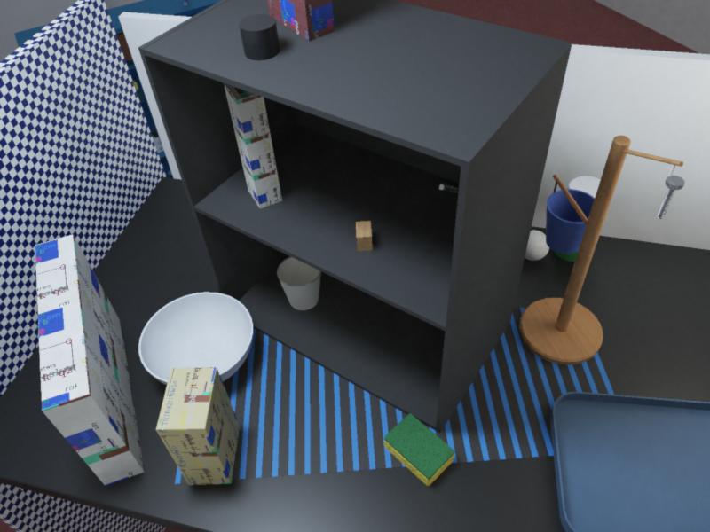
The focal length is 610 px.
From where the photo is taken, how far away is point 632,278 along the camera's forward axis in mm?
1108

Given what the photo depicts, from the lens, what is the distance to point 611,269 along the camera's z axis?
1.13 meters

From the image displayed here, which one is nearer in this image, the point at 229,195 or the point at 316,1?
the point at 316,1

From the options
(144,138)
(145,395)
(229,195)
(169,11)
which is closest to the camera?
(229,195)

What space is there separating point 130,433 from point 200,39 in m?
0.56

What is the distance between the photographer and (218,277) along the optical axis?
103.1 centimetres

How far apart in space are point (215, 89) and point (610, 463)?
0.77 m

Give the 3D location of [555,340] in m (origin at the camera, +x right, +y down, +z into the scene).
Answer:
(0.332, 0.123, 1.008)

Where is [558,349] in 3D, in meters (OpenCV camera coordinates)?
(0.333, 0.137, 0.994)

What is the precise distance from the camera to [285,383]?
993mm

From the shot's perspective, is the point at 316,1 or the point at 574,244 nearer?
the point at 316,1

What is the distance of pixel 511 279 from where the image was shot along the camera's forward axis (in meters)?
0.92

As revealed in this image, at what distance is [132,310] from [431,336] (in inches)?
21.50

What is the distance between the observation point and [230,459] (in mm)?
879

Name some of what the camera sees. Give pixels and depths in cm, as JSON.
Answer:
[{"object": "bowl", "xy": [197, 335], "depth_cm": 106.0}, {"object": "cylinder", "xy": [259, 36], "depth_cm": 67.4}, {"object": "box", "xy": [255, 144], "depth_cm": 82.2}, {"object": "sponge", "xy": [419, 449], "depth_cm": 87.3}]

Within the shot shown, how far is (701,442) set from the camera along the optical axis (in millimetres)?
886

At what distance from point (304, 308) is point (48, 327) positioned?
417mm

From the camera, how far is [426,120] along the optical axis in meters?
0.60
